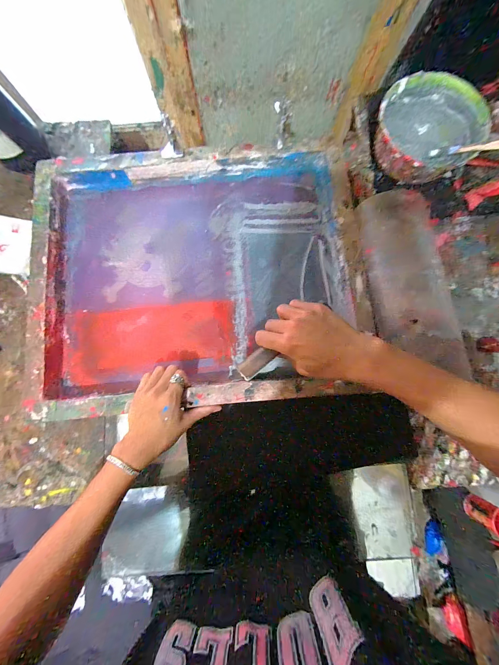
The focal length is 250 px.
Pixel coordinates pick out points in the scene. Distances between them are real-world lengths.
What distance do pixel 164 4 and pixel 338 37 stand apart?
28.0cm

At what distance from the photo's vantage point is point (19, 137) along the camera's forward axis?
43.8cm

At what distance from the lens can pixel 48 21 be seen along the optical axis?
54.5 centimetres

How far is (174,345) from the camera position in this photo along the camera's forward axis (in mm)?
437

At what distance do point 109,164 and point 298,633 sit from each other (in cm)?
69.9

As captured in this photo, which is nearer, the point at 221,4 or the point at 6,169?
the point at 221,4

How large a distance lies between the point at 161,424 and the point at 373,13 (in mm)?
707

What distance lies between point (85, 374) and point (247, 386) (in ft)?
0.941

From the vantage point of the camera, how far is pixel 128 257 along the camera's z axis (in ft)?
1.534

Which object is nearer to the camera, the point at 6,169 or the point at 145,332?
the point at 145,332

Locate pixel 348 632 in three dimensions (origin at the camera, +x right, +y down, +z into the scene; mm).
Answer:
(81, 244, 202)

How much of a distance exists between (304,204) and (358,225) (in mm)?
114

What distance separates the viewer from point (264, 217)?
47.7cm

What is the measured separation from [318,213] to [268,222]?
0.095m

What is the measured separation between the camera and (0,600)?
24.7 cm

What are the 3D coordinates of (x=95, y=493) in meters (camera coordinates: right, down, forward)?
(-0.196, 0.204, 0.317)

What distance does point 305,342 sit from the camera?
28.0cm

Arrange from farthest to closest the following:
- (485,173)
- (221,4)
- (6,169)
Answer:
(6,169) → (485,173) → (221,4)

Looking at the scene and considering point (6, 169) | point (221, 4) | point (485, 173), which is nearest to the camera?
point (221, 4)

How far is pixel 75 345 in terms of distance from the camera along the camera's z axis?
17.10 inches

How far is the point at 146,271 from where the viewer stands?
0.458m

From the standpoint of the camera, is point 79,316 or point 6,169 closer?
point 79,316

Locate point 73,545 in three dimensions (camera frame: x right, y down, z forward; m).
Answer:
(-0.202, 0.244, 0.284)
